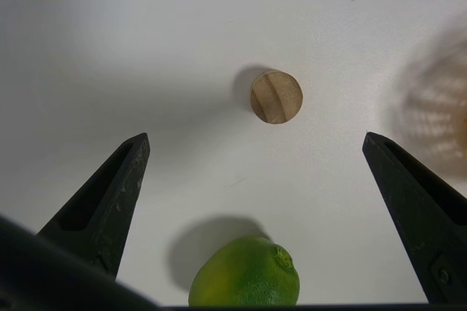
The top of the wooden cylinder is 20 millimetres above the table.
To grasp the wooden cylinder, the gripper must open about 32 millimetres.
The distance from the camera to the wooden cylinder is 181 millimetres.
